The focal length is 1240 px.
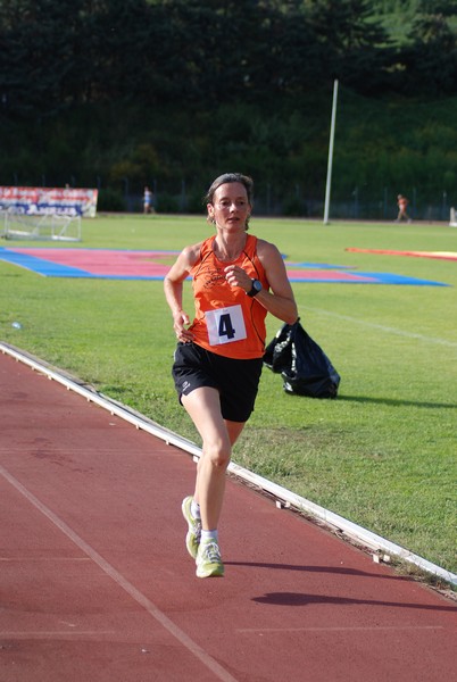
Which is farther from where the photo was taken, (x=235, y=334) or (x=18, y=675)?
(x=235, y=334)

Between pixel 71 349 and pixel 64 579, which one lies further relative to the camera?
pixel 71 349

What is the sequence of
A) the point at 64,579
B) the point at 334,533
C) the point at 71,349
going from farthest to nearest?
1. the point at 71,349
2. the point at 334,533
3. the point at 64,579

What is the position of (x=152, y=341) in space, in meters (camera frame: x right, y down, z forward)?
(-0.93, 0.01, 15.32)

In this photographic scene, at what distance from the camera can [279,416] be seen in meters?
10.5

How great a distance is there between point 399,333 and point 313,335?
141 centimetres

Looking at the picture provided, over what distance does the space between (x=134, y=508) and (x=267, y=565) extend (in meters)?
1.28

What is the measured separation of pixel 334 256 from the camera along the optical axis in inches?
1405

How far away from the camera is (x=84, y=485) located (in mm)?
7699

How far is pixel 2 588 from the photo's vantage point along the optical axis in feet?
18.2

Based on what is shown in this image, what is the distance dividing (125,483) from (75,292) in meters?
14.2

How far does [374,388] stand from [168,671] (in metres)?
7.81

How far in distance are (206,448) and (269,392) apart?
19.5ft

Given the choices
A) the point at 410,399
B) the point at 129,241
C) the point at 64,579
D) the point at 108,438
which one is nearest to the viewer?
the point at 64,579

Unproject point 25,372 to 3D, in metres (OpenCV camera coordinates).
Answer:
(-2.01, 0.31, 12.34)

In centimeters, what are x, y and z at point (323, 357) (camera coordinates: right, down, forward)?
(88, 15, 1158)

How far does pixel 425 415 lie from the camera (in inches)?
424

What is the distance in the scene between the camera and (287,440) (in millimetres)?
9484

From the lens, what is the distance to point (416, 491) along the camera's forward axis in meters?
7.86

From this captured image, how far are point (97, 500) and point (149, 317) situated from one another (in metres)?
10.8

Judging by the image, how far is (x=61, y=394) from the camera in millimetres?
11133

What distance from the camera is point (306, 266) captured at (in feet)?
99.7

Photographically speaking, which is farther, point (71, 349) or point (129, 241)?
point (129, 241)
